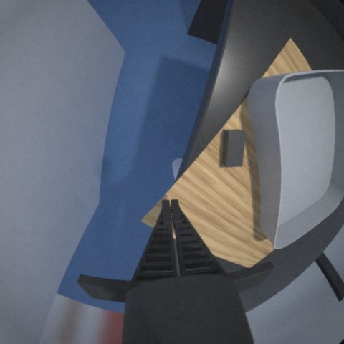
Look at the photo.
Is the surface at (55, 124) nearer the camera than the block seen at (233, 148), or is it the reverse?
(a) the surface at (55, 124)
(b) the block seen at (233, 148)
Answer: b
Hey, which is nearer the camera, the tray seen at (301, 148) or the surface at (33, 263)?
(a) the tray seen at (301, 148)
(b) the surface at (33, 263)
Answer: a
The surface at (66, 25) vs the surface at (184, 83): is the first one nearer the camera?
(a) No
(b) Yes
Answer: b
